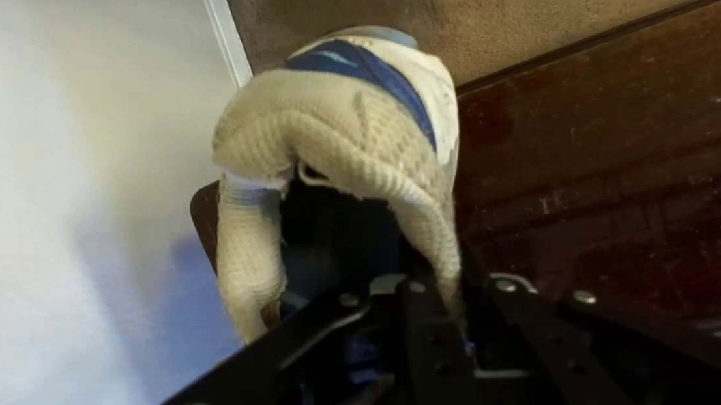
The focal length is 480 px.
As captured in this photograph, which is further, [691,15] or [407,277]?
[691,15]

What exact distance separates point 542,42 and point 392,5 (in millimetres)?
364

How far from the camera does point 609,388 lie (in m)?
0.08

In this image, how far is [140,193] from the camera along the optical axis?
2.697 ft

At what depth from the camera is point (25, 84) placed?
67.0cm

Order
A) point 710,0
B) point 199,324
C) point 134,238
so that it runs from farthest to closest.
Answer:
point 199,324, point 134,238, point 710,0

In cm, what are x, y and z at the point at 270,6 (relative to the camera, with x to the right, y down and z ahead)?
(-23.4, -50.7, 123.6)

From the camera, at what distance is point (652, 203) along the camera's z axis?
1.366 feet

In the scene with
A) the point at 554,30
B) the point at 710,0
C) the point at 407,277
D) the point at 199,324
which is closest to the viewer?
the point at 407,277

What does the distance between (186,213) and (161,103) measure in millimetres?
225

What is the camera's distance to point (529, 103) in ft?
1.37

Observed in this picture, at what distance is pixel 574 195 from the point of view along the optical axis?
428 millimetres

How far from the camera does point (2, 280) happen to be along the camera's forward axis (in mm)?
578

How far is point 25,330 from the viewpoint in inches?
23.16

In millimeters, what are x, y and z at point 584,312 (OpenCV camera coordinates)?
(54, 27, 117)

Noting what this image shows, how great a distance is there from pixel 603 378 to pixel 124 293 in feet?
2.55

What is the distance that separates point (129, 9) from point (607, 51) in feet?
2.85

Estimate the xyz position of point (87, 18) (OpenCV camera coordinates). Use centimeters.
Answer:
(-46.7, -31.4, 81.1)

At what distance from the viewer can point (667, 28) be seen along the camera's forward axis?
0.38m

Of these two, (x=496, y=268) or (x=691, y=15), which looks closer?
(x=691, y=15)

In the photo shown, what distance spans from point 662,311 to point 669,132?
0.532 ft

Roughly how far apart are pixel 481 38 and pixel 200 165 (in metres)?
0.71

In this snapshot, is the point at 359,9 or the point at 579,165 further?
the point at 359,9
